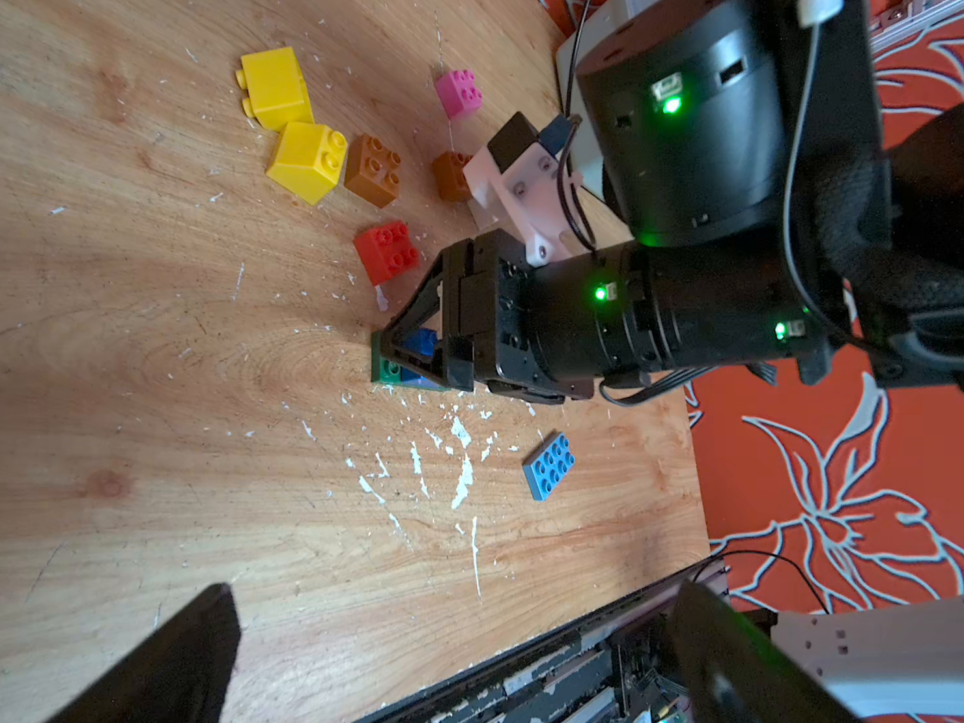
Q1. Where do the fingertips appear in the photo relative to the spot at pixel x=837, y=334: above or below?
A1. The fingertips appear below the spot at pixel x=837, y=334 in the photo.

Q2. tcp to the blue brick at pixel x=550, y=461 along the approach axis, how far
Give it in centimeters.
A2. The blue brick at pixel x=550, y=461 is 25 centimeters ahead.

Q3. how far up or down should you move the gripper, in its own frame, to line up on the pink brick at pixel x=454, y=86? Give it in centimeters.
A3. Move the gripper 11 centimeters up.

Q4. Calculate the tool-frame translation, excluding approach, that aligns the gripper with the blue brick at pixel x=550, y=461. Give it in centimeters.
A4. Move 9 centimeters right and 17 centimeters down.

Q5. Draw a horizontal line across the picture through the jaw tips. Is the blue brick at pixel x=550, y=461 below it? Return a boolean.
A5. False.

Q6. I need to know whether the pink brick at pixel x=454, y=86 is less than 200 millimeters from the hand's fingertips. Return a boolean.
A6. False

